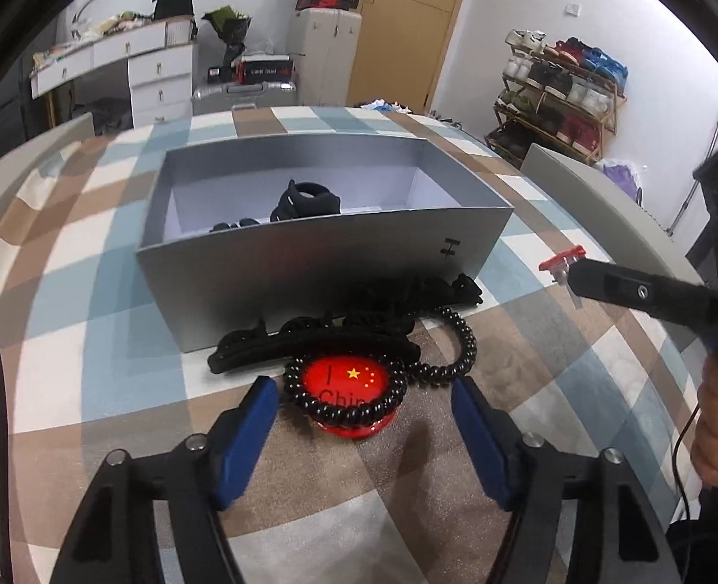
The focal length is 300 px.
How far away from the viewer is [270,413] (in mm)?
98

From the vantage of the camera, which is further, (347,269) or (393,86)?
(393,86)

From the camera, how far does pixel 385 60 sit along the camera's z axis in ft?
5.596

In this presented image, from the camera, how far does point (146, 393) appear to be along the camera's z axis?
0.359 ft

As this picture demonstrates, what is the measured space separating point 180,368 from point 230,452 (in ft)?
0.254

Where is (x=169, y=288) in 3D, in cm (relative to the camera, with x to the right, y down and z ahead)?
(-7.1, -0.2, 9.7)

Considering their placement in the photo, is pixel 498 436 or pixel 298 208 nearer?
pixel 498 436

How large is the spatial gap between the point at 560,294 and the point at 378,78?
223.1 centimetres

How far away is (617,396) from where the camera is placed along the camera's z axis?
6.00 inches

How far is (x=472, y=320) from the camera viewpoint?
17.7 cm

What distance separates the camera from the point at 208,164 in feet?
0.510

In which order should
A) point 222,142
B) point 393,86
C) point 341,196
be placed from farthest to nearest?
1. point 393,86
2. point 341,196
3. point 222,142

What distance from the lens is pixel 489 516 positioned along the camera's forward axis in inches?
3.85

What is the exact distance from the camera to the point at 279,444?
110 millimetres

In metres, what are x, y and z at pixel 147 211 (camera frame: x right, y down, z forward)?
(-0.085, -0.034, 0.097)

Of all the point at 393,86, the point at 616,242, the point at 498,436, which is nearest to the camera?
the point at 498,436

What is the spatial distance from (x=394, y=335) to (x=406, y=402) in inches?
1.34

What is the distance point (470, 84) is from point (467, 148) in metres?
1.960

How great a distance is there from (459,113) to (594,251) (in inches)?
84.24

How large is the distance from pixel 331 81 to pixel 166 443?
65.69 inches

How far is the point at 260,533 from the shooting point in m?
0.083

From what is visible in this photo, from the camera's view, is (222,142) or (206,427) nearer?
(206,427)

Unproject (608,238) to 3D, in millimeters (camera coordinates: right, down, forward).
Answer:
(371, -85, 331)
